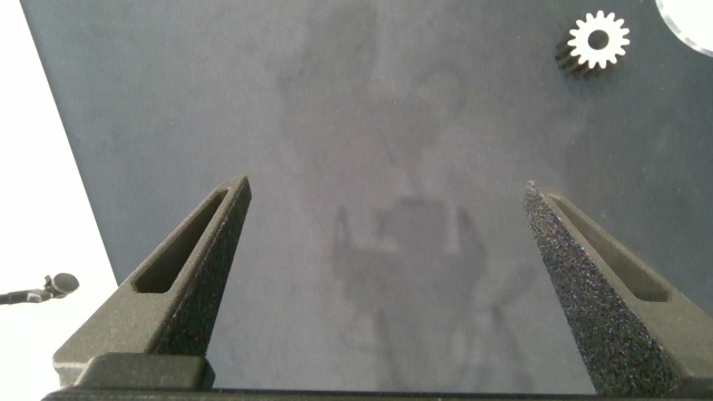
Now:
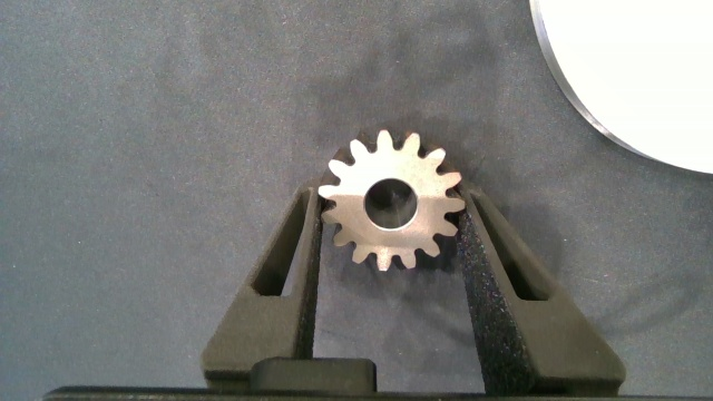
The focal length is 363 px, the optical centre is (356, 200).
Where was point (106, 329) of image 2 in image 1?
[416, 113]
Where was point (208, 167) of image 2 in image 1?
[499, 36]
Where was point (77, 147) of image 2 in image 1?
[440, 21]
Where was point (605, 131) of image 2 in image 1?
[684, 37]
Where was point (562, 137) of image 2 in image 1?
[662, 41]
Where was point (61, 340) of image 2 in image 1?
[389, 117]
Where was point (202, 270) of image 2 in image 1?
[480, 85]
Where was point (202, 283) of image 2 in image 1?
[477, 92]
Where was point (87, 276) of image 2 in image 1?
[418, 83]
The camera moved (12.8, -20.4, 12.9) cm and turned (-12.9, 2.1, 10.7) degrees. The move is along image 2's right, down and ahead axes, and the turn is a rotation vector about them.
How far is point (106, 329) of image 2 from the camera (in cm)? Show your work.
In image 1: (416, 113)
Lens distortion: small
Without the rotation = (416, 113) rotated by (12.9, -2.1, -10.7) degrees = (380, 12)
Parallax in y = 12 - 329 = -317 px
Pixels from centre = 12 - 200 = -188 px
Depth = (focal length * move down - pixels from centre * move ahead) / parallax = (363 * (-20.4) - (-188) * 12.9) / (-317) = (-7405.2 - (-2425.2)) / (-317) = -4980 / (-317) = 15.7 cm
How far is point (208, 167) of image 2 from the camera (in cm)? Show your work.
In image 1: (499, 36)
Lens distortion: small
Without the rotation = (499, 36) rotated by (12.9, -2.1, -10.7) degrees = (459, -100)
Parallax in y = -100 - 167 = -267 px
Pixels from centre = -100 - 200 = -300 px
Depth = (focal length * move down - pixels from centre * move ahead) / parallax = (363 * (-20.4) - (-300) * 12.9) / (-267) = (-7405.2 - (-3870)) / (-267) = -3535.2 / (-267) = 13.2 cm
